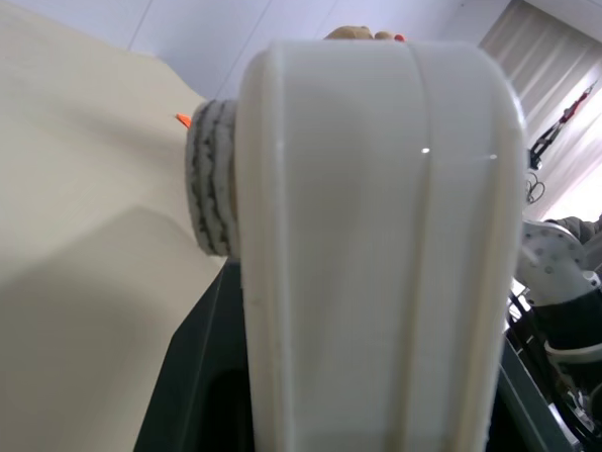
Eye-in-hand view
(1) What is the distance between the camera and the point at (544, 326)?
A) 4.2 inches B) 12.9 inches C) 8.9 inches D) 6.1 inches
Solution: B
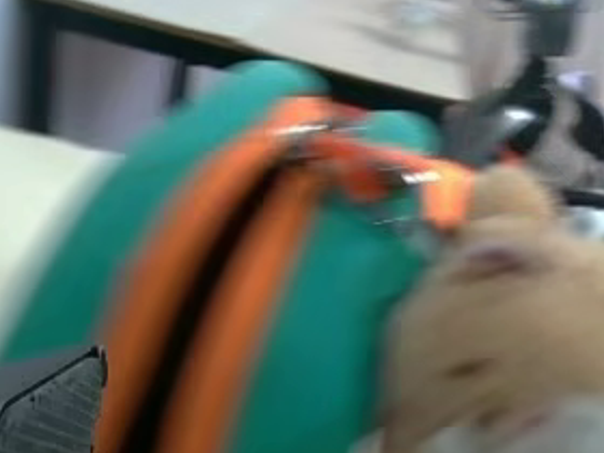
(2) What is the distance between the camera and the point at (600, 410)?
A) 1.3 inches B) 2.8 inches C) 0.6 inches D) 5.9 inches
Solution: D
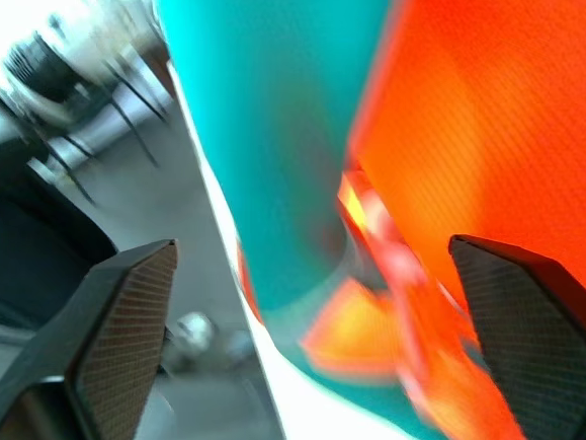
(3) What is the distance between the camera and the point at (373, 338)?
A) 8.1 inches B) 5.5 inches
Solution: B
